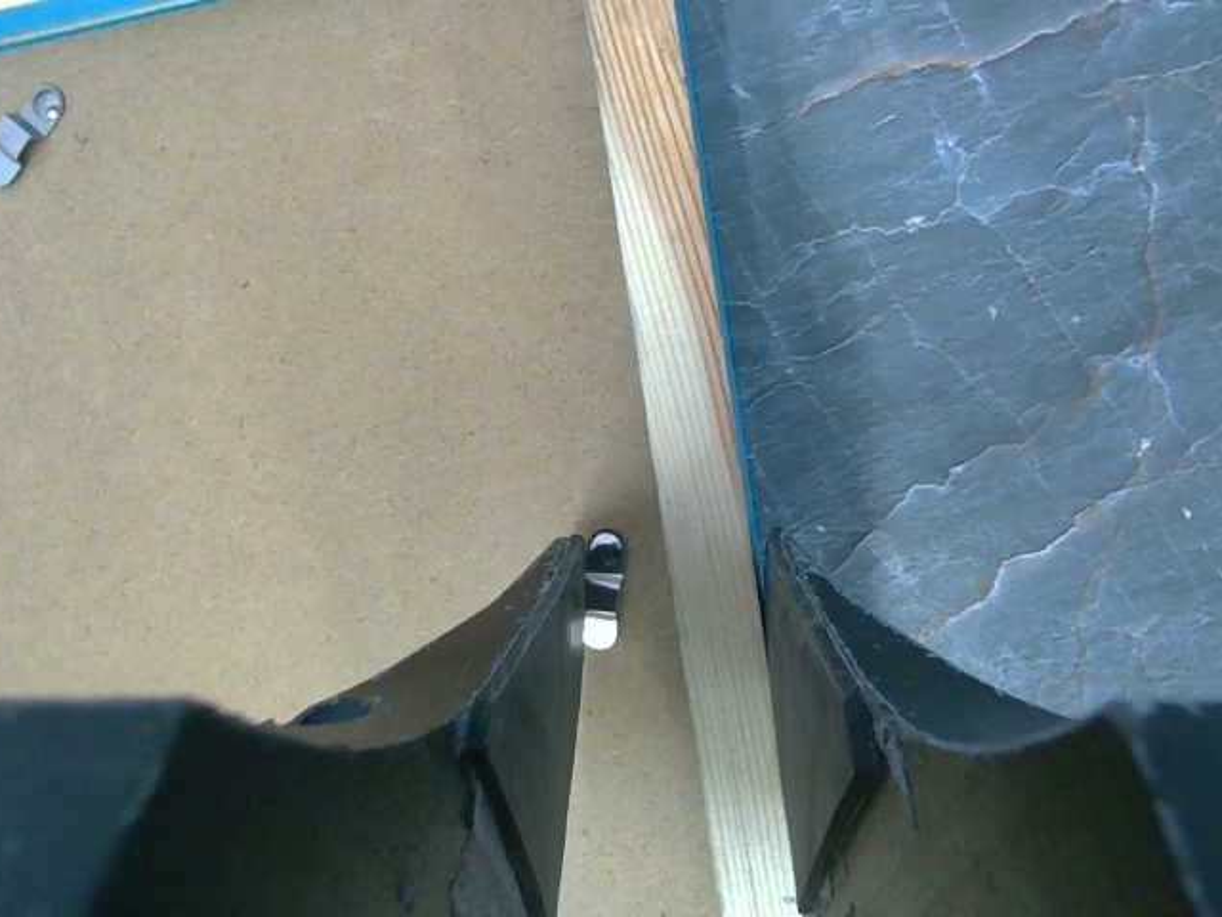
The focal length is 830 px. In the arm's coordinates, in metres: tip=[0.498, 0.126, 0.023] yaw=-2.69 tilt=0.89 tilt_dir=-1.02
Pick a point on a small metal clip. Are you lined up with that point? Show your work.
Small metal clip: pixel (29, 125)
Where the gripper would land if lowered straight down: (676, 554)
Error right in the image ≈ -0.140 m
Error up in the image ≈ 0.088 m
Image right, in the arm's axes = (cos(yaw), sin(yaw)) = (cos(-2.69), sin(-2.69)) = (-0.900, -0.436)
Image up, in the arm's axes = (-sin(yaw), cos(yaw)) = (0.436, -0.900)
Move = error right · image right + error up · image up = -0.140 · (-0.900, -0.436) + 0.088 · (0.436, -0.900) = (0.164, -0.018) m
Target = tip + move = (0.498, 0.126) + (0.164, -0.018) = (0.662, 0.108) m
Length of the move = √(0.164² + (-0.018)²) = 0.165 m
Lined up (within 0.02 m)? 0.165 ≥ 0.02, so no
